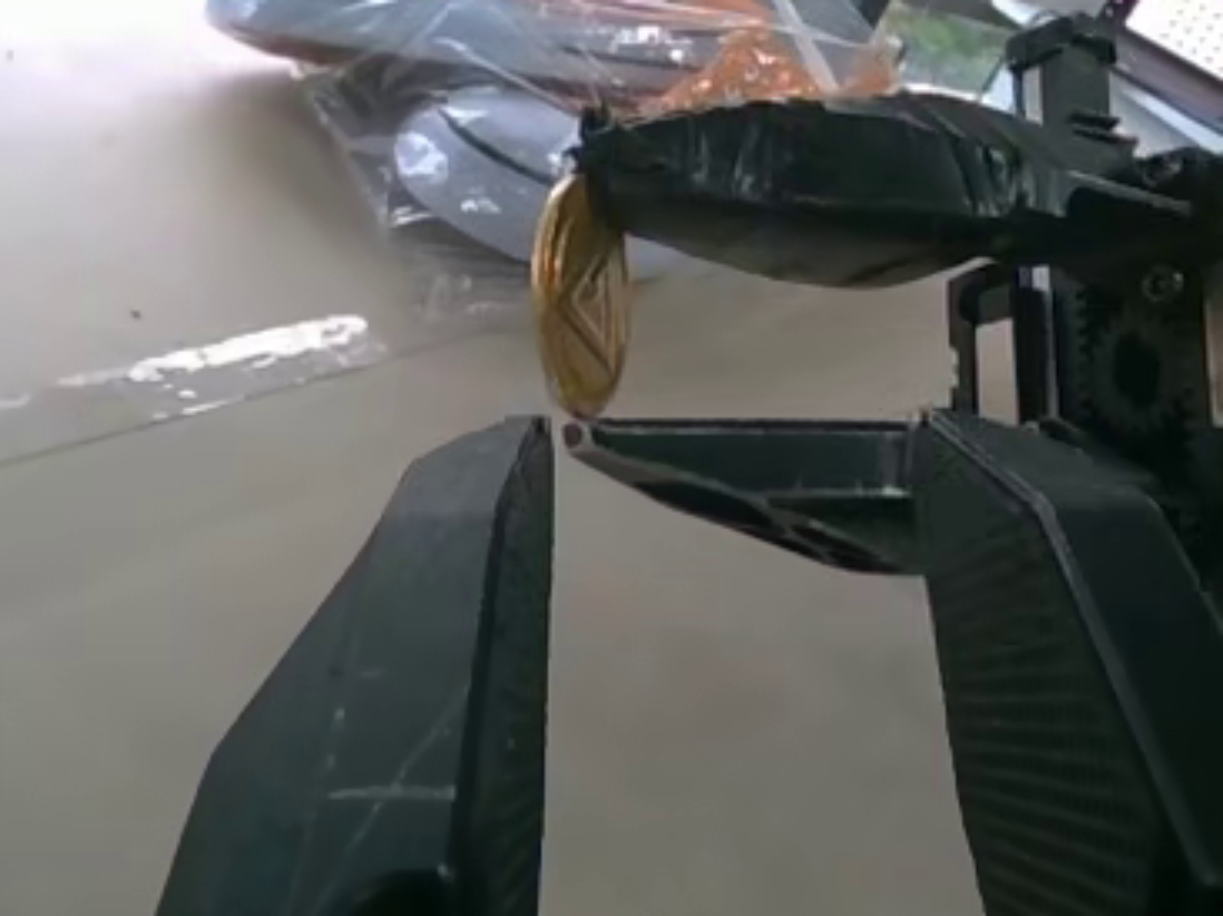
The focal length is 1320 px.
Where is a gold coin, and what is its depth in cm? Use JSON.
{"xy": [579, 259], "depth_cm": 13.6}
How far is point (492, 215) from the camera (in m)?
0.366
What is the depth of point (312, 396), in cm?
30.6
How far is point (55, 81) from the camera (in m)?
0.379
